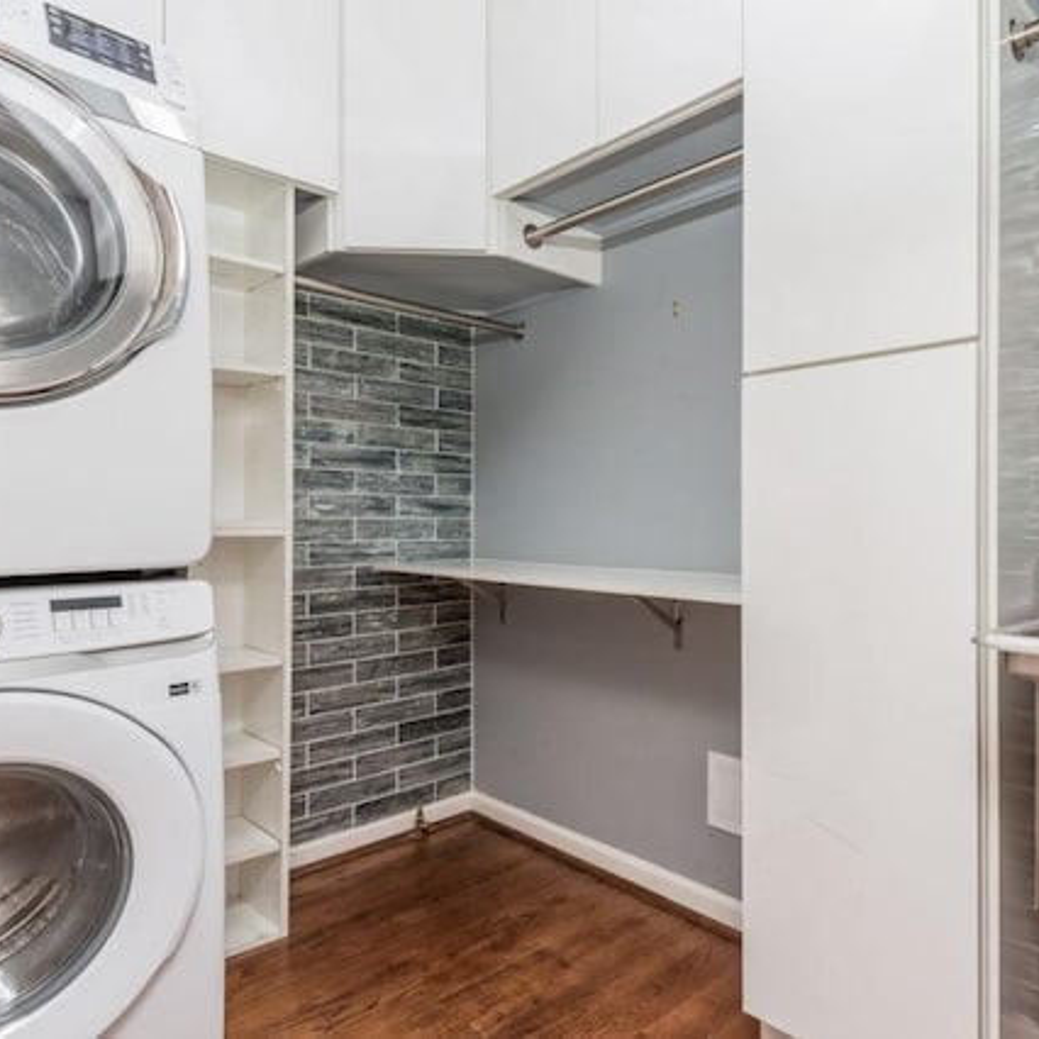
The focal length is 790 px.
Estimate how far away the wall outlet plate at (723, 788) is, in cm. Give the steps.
Opposite edges: (723, 752), (723, 832)
Physical size ≈ 20.8 cm
Size in the image = 832 - 752 = 80 px
Distance = focal length · physical size / size in the image = 790 · 20.8 / 80 = 205.4 cm
